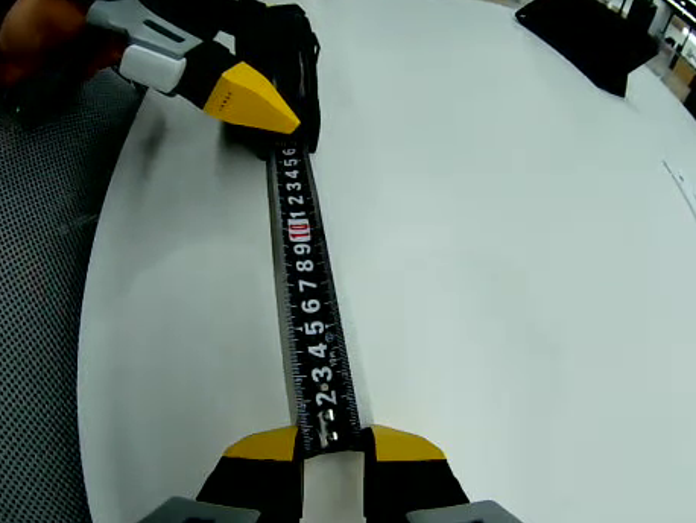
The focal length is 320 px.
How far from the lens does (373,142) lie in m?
0.193

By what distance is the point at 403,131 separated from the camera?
199 millimetres

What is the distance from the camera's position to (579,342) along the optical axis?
14.1 centimetres

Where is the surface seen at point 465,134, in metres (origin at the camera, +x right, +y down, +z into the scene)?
(0.082, -0.088, 0.201)

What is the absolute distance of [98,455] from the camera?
104mm

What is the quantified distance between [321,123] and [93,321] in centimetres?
18.7

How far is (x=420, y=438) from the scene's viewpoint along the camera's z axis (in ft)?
0.299

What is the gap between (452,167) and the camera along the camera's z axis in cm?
18.6

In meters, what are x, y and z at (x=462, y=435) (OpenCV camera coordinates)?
(0.052, 0.077, 0.122)

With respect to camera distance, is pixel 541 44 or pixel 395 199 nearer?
pixel 395 199

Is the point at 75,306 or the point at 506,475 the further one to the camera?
the point at 75,306

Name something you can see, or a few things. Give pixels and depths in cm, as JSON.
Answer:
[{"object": "blade", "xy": [304, 309], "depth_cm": 12.9}, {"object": "case", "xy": [289, 64], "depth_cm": 16.5}]

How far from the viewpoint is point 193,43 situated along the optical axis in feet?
0.408

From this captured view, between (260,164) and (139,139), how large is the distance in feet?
0.395

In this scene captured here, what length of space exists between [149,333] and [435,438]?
0.144 metres

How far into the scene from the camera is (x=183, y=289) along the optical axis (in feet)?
0.483

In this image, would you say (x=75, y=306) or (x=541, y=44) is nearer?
(x=75, y=306)

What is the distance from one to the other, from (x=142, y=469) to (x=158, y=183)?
17.0cm
